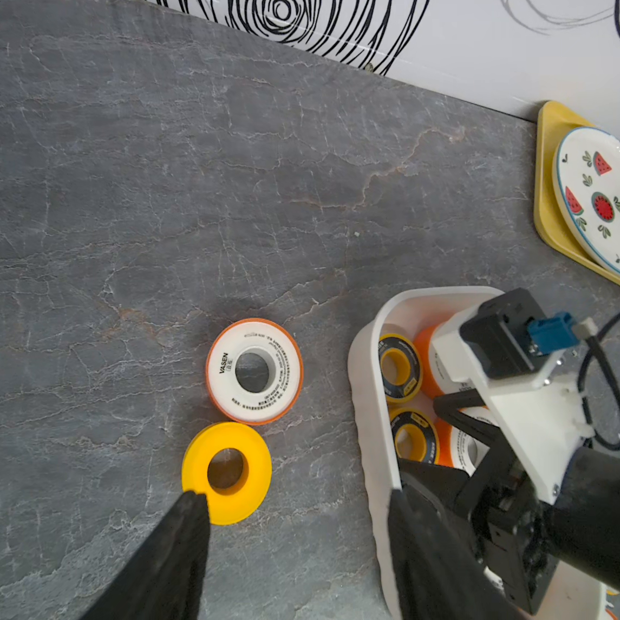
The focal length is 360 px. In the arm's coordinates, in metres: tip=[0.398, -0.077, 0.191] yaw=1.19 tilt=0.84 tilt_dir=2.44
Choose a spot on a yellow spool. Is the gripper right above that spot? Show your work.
Yellow spool: at (257, 476)
Spot straight below the gripper: (215, 458)
Gap right in the image ≈ 0.027 m
Gap up in the image ≈ -0.011 m
Image right, in the arm's axes = (cos(yaw), sin(yaw)) = (cos(1.19), sin(1.19)) = (0.372, 0.928)
Image up, in the arm's axes = (-sin(yaw), cos(yaw)) = (-0.928, 0.372)
Move = gap right · image right + gap up · image up = 0.027 · (0.372, 0.928) + (-0.011) · (-0.928, 0.372) = (0.020, 0.021) m
New position = tip + move = (0.398, -0.077) + (0.020, 0.021) = (0.418, -0.056) m
Distance to move = √(0.020² + 0.021²) = 0.029 m
Lined up (within 0.02 m)? 0.029 ≥ 0.02, so no
